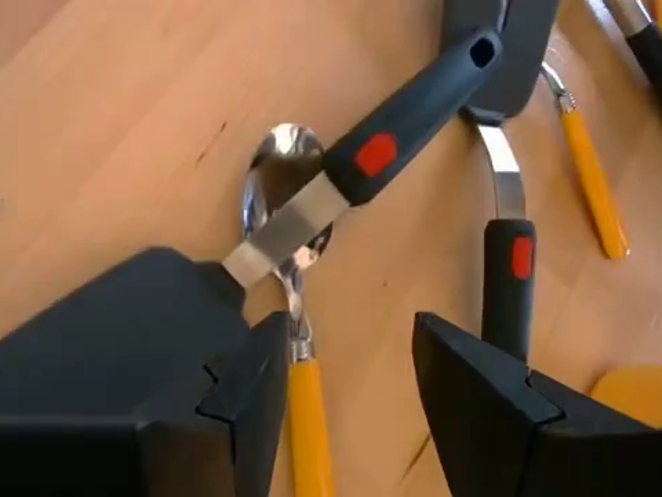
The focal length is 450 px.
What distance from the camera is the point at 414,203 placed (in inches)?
8.89

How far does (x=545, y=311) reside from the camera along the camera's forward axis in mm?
257

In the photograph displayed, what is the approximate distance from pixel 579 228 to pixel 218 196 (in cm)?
21.6

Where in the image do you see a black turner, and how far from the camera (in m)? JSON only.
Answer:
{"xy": [415, 126], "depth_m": 0.186}

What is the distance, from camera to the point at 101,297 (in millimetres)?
148

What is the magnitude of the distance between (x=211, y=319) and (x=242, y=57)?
0.375 ft

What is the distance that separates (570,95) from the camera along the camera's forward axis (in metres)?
0.262

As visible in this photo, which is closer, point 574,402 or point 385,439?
point 574,402

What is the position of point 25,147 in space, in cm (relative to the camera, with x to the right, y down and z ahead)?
(-11.2, -3.7, 15.7)

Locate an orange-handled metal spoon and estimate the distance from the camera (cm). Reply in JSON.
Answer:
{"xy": [305, 416], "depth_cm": 18.9}

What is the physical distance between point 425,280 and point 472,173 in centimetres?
6.6

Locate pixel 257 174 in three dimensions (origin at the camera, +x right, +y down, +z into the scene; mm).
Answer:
(-32, -32, 193)

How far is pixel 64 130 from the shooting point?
0.535 ft

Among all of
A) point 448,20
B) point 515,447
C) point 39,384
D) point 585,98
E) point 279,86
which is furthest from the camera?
point 585,98

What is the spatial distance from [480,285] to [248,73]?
0.513 feet

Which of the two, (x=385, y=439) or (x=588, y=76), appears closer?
(x=385, y=439)

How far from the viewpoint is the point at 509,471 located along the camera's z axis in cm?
6.5

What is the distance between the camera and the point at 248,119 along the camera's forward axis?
0.635 feet

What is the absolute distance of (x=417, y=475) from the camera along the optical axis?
0.215m
